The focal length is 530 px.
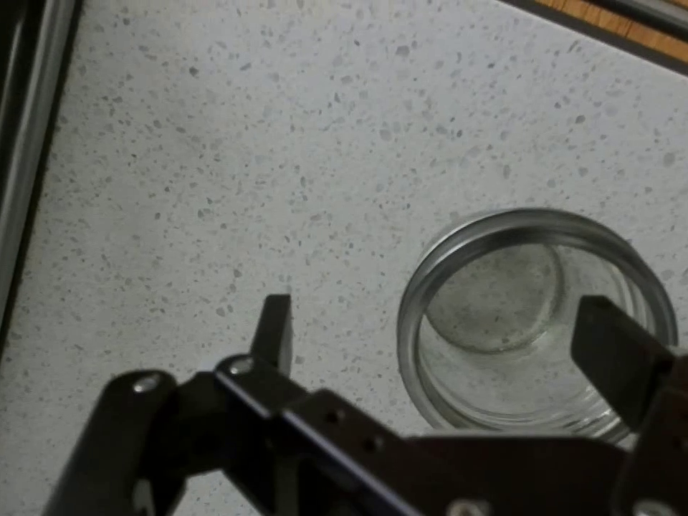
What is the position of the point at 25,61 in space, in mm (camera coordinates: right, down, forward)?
(-128, -79, 208)

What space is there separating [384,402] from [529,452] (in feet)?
0.546

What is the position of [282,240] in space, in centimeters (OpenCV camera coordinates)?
(-2.8, -0.8, 23.8)

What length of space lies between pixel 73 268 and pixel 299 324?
0.360ft

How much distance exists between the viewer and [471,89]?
21.9 centimetres

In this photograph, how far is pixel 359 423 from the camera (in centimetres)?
8.9

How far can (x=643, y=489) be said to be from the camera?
0.073m

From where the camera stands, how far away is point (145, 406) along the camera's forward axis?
3.89 inches

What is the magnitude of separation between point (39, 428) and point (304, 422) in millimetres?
239

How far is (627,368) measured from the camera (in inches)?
5.26

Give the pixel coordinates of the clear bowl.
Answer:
(493,297)

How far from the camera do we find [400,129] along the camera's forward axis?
0.224m

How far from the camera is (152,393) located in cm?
10.2

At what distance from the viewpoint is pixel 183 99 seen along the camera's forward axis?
225 millimetres

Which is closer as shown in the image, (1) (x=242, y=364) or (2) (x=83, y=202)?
(1) (x=242, y=364)

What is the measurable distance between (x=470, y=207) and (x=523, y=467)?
15.5 cm

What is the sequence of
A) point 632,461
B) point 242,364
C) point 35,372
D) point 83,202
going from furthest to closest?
point 35,372 → point 83,202 → point 242,364 → point 632,461

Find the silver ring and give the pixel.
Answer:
[410,330]
